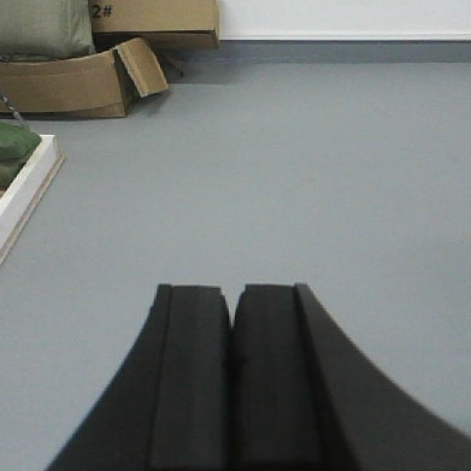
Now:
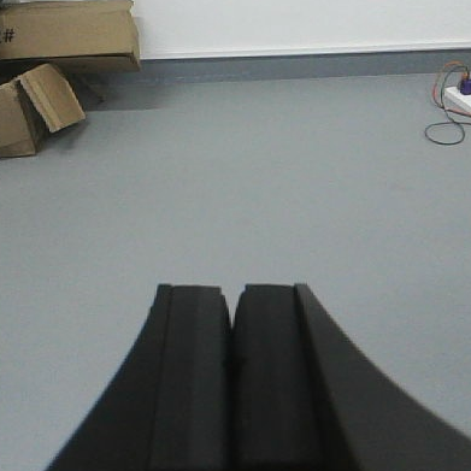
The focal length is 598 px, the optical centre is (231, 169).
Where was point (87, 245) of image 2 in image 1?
[170, 190]
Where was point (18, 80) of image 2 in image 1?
[115, 49]
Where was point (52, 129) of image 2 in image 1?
[141, 94]
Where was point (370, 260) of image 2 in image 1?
[422, 218]
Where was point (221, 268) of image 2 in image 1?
[287, 215]
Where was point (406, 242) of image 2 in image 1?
[458, 205]
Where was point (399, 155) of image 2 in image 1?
[457, 133]
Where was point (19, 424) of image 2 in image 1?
[117, 318]
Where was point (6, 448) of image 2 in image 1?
[107, 334]
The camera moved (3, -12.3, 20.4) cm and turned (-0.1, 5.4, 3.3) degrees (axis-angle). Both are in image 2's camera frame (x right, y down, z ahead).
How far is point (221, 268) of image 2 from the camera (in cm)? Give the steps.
Same point in image 1: (287, 215)
Lens distortion: small
Corrected for the turn = (287, 215) rotated by (0.1, -5.4, -3.3) degrees = (233, 212)
Shift in y = 212 − 268 = -56 px
Pixels from centre = 212 − 169 = 43 px
Depth = (focal length × move down − pixels from centre × move ahead) / shift = (598 × (-12.3) − 43 × 20.4) / (-56) = (-7355.4 − 877.2) / (-56) = -8232.6 / (-56) = 147.0 cm
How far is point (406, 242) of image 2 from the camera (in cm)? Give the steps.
Same point in image 1: (458, 205)
Lens distortion: small
Corrected for the turn = (458, 205) rotated by (0.1, -5.4, -3.3) degrees = (397, 192)
Shift in y = 192 − 242 = -50 px
Pixels from centre = 192 − 169 = 23 px
Depth = (focal length × move down − pixels from centre × move ahead) / shift = (598 × (-12.3) − 23 × 20.4) / (-50) = (-7355.4 − 469.2) / (-50) = -7824.6 / (-50) = 156.5 cm
